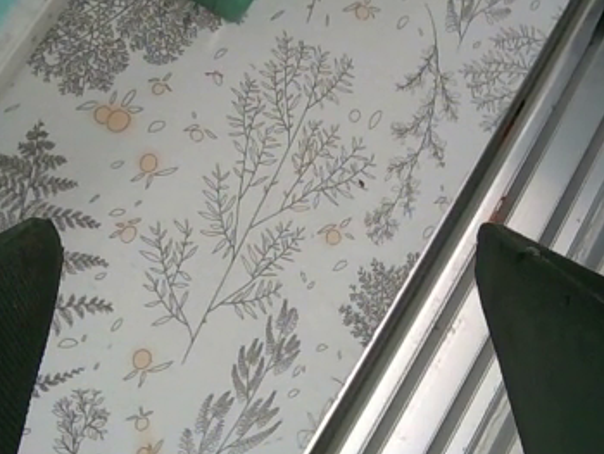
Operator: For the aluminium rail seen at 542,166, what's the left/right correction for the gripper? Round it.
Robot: 15 cm to the right
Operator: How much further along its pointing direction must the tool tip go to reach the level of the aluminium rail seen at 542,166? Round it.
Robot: approximately 15 cm
